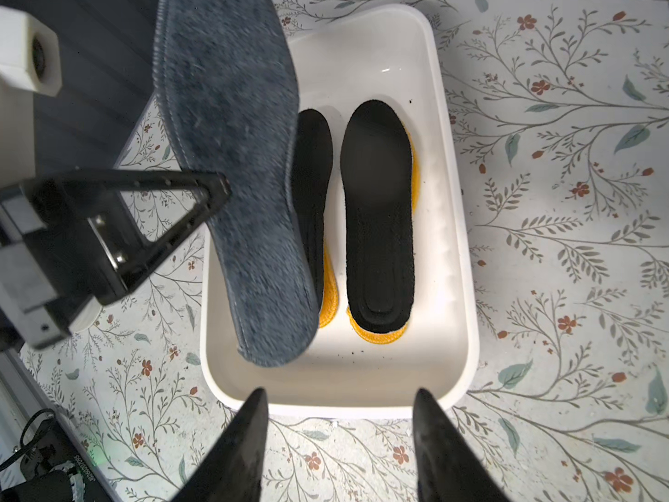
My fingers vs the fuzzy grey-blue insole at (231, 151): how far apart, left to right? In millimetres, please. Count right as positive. -74
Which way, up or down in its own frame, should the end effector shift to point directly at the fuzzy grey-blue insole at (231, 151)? up
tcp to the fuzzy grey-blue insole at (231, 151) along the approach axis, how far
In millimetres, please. 137
